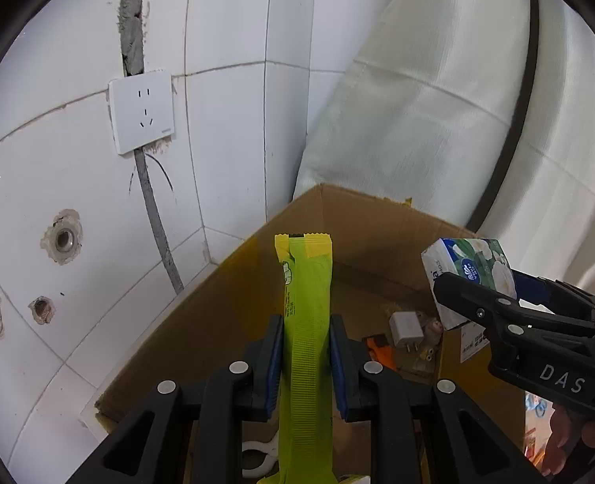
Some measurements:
can see the white charger plug: Yes
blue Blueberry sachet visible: No
the green snack sachet distance from lens: 0.100 m
